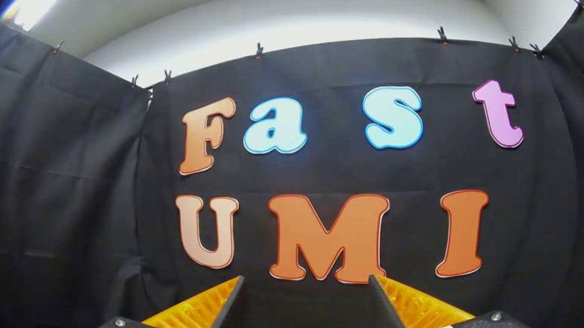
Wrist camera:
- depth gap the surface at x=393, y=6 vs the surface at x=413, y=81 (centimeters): 76.2
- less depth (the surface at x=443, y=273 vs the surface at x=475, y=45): surface at x=443, y=273
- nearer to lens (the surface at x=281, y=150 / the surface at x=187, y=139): surface at x=281, y=150
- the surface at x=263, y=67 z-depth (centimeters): 87.8
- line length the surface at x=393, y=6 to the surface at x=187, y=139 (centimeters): 182.1
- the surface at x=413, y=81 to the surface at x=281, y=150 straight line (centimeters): 47.8
